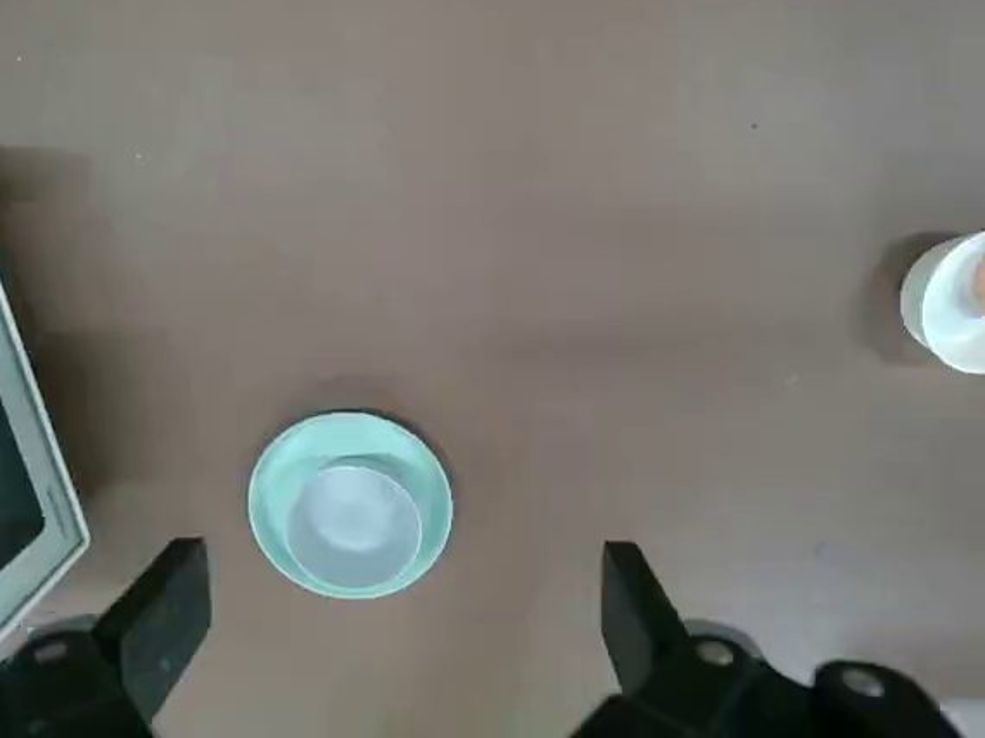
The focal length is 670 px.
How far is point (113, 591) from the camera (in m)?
0.650
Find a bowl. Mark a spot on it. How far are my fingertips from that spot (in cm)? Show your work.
Where the fingertips would meet: pixel (409, 550), depth ≈ 15.6 cm
Bowl: pixel (953, 303), depth ≈ 56.2 cm
Ahead = object depth - fingertip depth = 56.2 - 15.6 = 40.6 cm
Right of the fingertips ≈ 43.7 cm
Down from the fingertips ≈ -7.6 cm
Total distance = √(ahead² + right² + down²) = √(40.6² + 43.7² + (-7.6)²) = 60.1 cm
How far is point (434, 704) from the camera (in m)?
0.676
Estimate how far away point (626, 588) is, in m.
0.119
